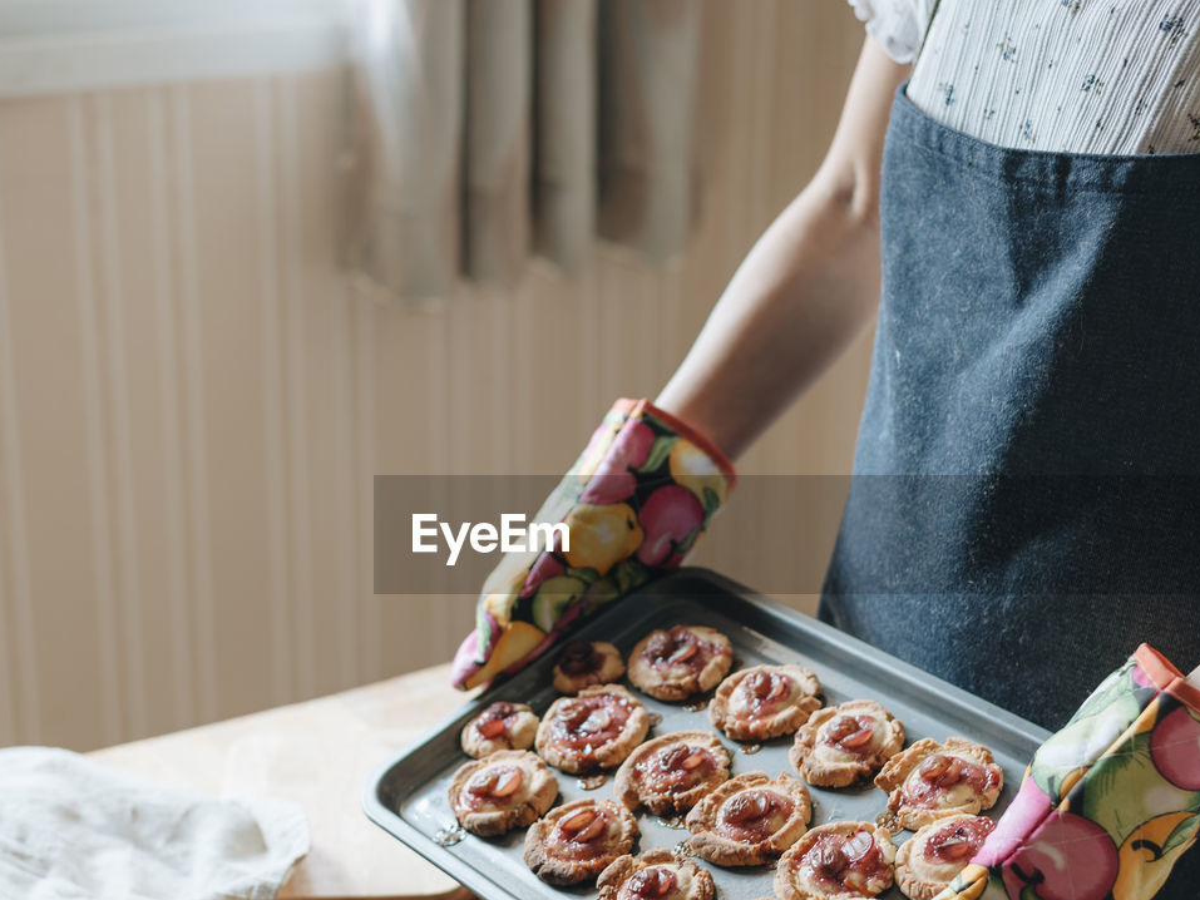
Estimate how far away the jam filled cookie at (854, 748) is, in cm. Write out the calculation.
Edges: (793, 742), (903, 742)
Real size ≈ 6.9 cm
Size in pixels = 903 − 793 = 110 px
Focal length ≈ 1540 px
Distance from the camera = focal length × real size / size in pixels = 1540 × 6.9 / 110 = 96.6 cm
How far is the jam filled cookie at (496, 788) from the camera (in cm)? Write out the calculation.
Edges: (448, 791), (558, 791)
Real size ≈ 6.9 cm
Size in pixels = 558 − 448 = 110 px
Distance from the camera = focal length × real size / size in pixels = 1540 × 6.9 / 110 = 96.6 cm
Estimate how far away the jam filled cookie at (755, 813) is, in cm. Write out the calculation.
Edges: (685, 819), (810, 819)
Real size ≈ 7.6 cm
Size in pixels = 810 − 685 = 125 px
Distance from the camera = focal length × real size / size in pixels = 1540 × 7.6 / 125 = 93.6 cm
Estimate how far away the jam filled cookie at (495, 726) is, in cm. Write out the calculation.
Edges: (460, 736), (539, 720)
Real size ≈ 5.4 cm
Size in pixels = √((539 − 460)² + (736 − 720)²) = 81 px
Distance from the camera = focal length × real size / size in pixels = 1540 × 5.4 / 81 = 102.7 cm
